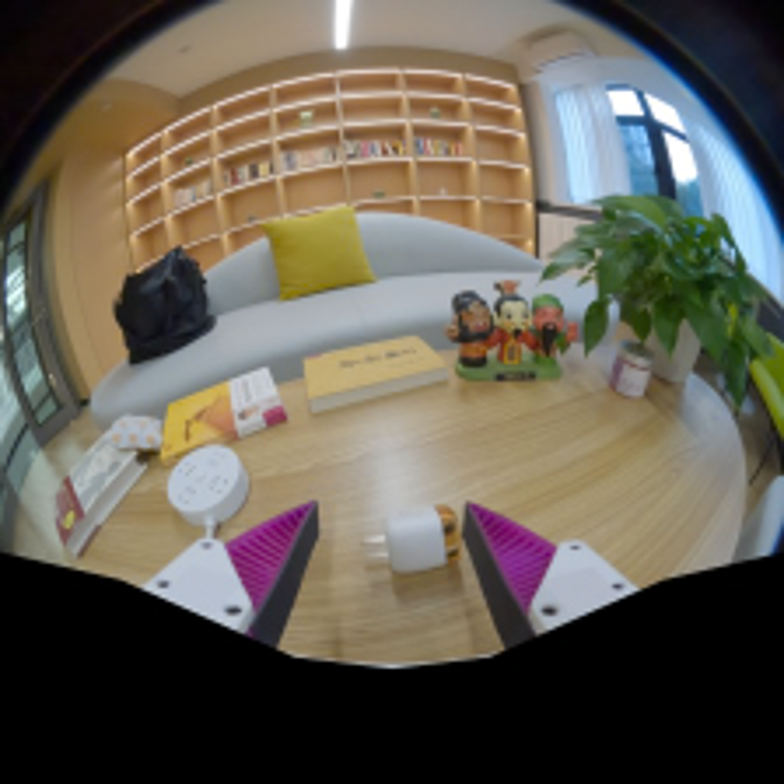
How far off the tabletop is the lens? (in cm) About 24.2 centimetres
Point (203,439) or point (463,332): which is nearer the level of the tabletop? Point (203,439)
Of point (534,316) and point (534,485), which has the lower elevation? Point (534,485)
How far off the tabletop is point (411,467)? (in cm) About 0.0 centimetres
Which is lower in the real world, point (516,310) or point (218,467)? Point (218,467)
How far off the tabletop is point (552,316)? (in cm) About 8.9 centimetres
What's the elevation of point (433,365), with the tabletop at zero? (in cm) About 2.0 centimetres
